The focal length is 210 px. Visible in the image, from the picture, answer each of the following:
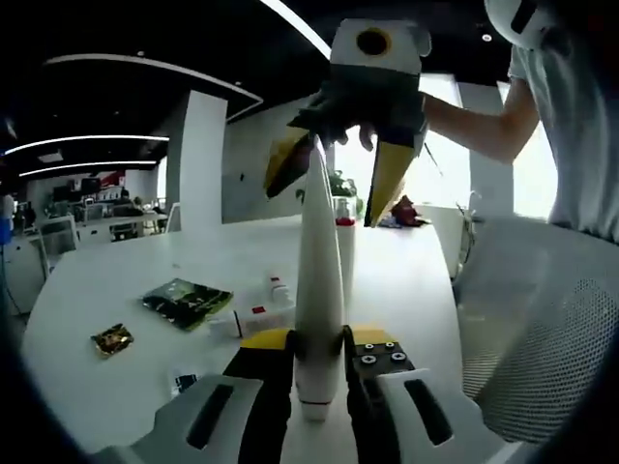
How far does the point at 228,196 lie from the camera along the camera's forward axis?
3.62m

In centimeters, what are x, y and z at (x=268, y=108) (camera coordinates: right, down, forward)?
(-80.4, -217.3, 310.1)

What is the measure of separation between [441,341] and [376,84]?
28.5cm

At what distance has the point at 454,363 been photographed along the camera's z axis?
14.7cm

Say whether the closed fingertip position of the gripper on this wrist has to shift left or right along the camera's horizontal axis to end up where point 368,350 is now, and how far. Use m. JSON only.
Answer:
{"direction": "right", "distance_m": 0.026}

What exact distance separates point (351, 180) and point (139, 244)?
121.3 centimetres

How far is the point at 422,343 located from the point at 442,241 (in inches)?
91.48

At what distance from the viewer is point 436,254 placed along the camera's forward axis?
0.57 m

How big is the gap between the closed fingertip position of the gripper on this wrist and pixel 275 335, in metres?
0.04

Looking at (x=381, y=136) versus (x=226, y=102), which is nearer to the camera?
(x=381, y=136)

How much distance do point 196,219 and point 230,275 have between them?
2.66 meters

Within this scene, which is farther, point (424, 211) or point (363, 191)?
point (363, 191)

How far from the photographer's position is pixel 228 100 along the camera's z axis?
112.92 inches

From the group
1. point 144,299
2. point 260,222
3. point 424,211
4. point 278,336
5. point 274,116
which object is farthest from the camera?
point 274,116

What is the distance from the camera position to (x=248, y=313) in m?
0.22

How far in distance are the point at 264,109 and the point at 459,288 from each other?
3.83 meters

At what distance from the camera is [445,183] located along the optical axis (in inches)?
81.04

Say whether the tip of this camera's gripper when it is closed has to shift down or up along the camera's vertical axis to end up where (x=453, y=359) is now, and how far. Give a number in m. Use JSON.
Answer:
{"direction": "down", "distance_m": 0.093}

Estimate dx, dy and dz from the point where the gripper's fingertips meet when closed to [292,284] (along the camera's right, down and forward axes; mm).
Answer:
(-38, 52, 258)

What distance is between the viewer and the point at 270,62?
2.12 meters

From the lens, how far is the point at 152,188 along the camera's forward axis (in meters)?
4.51

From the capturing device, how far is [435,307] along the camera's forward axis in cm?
27.1

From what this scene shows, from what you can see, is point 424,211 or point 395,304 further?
point 424,211

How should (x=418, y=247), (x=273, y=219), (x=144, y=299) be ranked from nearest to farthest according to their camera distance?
(x=144, y=299) → (x=418, y=247) → (x=273, y=219)

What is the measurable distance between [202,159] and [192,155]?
7.21 inches

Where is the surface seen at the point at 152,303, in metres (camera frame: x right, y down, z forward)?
(-0.265, 0.118, 0.242)

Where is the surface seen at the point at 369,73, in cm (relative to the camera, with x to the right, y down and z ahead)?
(4.5, -12.7, 12.5)
